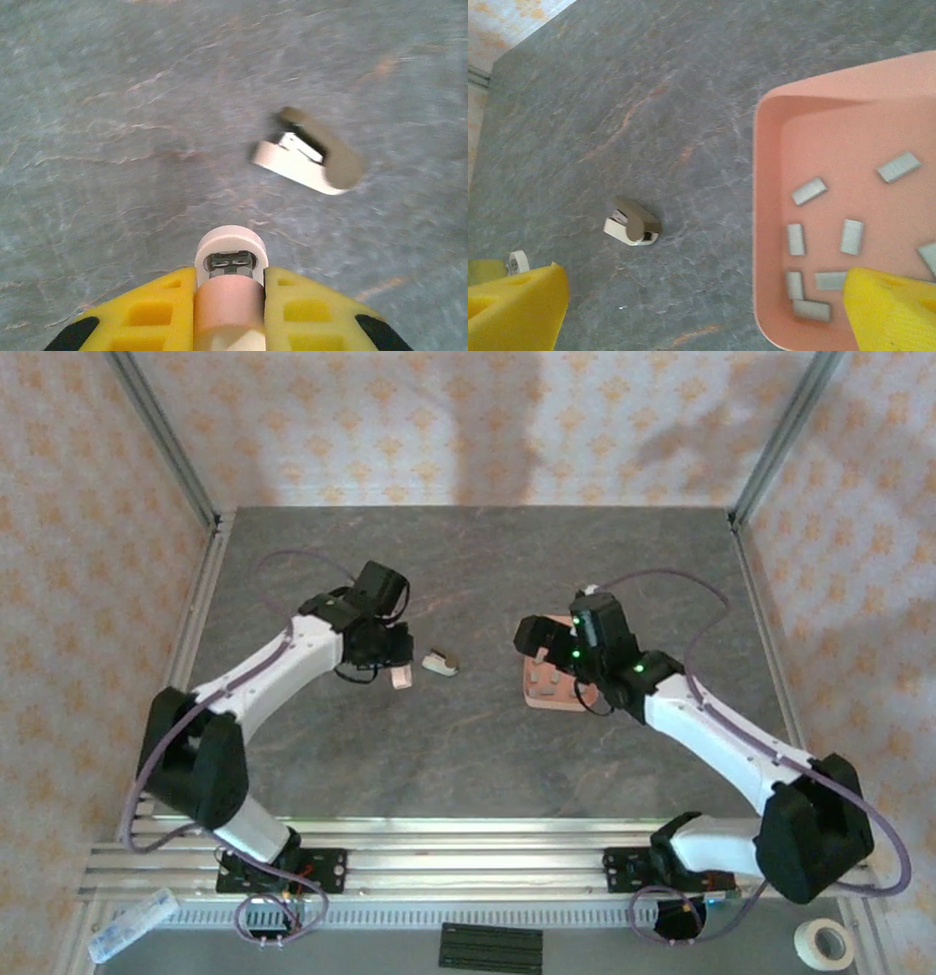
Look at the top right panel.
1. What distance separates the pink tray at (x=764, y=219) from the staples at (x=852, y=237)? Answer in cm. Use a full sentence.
Taking depth into account, the pink tray at (x=764, y=219) and the staples at (x=852, y=237) are 6.2 cm apart.
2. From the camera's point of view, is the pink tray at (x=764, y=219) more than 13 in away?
Nope.
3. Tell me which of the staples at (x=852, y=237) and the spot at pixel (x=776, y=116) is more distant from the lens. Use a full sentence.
Given the staples at (x=852, y=237) and the spot at pixel (x=776, y=116), the farther one from the lens is the spot at pixel (x=776, y=116).
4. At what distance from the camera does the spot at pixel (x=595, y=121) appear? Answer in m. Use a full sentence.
From where the picture was taken, the spot at pixel (x=595, y=121) is about 0.403 m away.
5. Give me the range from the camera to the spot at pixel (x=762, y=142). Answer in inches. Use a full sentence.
From the viewpoint of this photo, the spot at pixel (x=762, y=142) is 8.8 in away.
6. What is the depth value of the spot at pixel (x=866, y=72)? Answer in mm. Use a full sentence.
The depth of the spot at pixel (x=866, y=72) is 187 mm.
